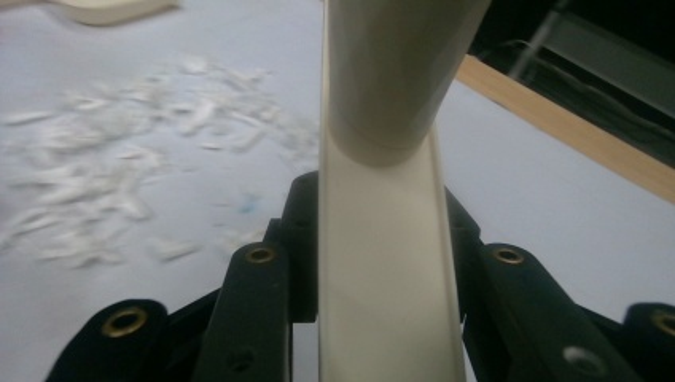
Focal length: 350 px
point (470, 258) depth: 7.8 cm.
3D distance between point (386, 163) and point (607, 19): 161.7 cm.
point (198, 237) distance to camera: 22.2 cm.
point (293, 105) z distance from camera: 31.1 cm.
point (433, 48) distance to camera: 6.6 cm.
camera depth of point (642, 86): 129.7 cm.
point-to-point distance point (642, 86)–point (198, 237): 169.5 cm.
